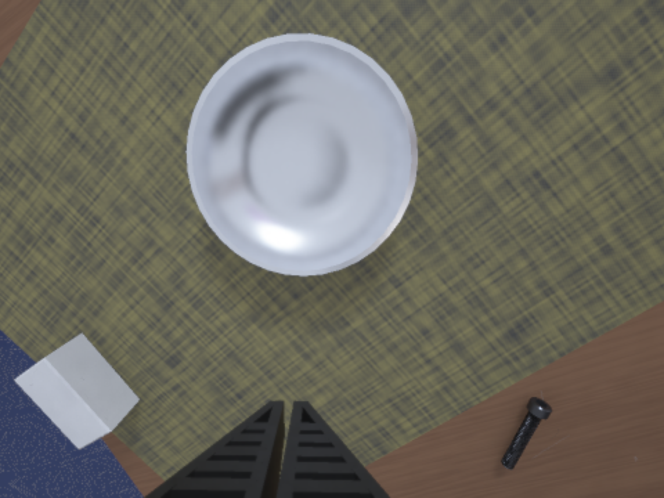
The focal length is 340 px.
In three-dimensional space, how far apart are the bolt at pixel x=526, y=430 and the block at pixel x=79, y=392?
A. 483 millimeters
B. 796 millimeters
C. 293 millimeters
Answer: C. 293 millimeters
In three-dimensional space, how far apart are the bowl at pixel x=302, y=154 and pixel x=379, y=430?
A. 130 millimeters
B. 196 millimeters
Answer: B. 196 millimeters
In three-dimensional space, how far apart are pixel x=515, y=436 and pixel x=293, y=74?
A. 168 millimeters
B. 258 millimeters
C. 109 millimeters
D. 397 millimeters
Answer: B. 258 millimeters
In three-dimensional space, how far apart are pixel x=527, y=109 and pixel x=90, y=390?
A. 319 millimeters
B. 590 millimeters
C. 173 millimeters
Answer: A. 319 millimeters
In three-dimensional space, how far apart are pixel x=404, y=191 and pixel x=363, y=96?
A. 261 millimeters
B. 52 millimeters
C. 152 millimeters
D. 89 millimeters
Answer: B. 52 millimeters
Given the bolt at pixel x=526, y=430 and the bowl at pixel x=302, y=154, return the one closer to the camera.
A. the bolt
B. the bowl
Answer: B. the bowl
